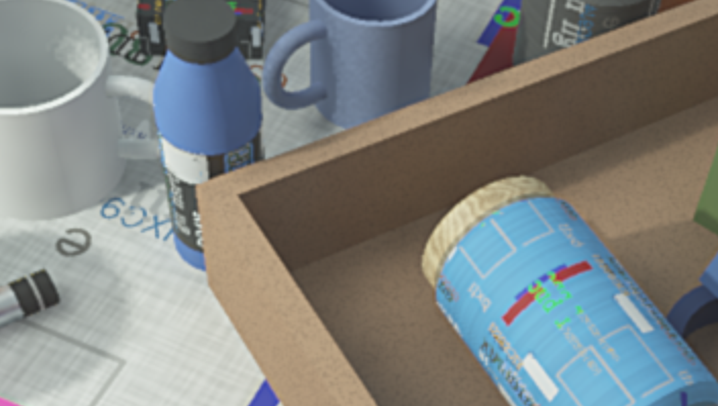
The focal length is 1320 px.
Please estimate how far the mug at (362, 52) lies from the spot at (547, 335).
1: 0.104 m 2: 0.205 m

2: 0.205 m

From the camera, how far is the spot at (688, 68)?
1: 2.968 m 2: 1.467 m 3: 0.358 m 4: 0.725 m

4: 0.725 m

Work out how far the spot at (447, 337) is from the spot at (617, 127).
1: 0.170 m 2: 0.089 m

1: 0.170 m

Say the depth of the spot at (608, 3).
1: 1.301 m 2: 0.688 m 3: 0.364 m

2: 0.688 m

I want the one farther from the camera, the spot at (547, 335) or the mug at (362, 52).
1: the mug at (362, 52) 2: the spot at (547, 335)

1: the mug at (362, 52)

Is the spot at (635, 156) more in the foreground than the spot at (298, 166)?
1: No 2: Yes

1: No

dist the spot at (688, 68) to the spot at (298, 166)?
1: 0.241 m 2: 0.491 m

1: 0.241 m

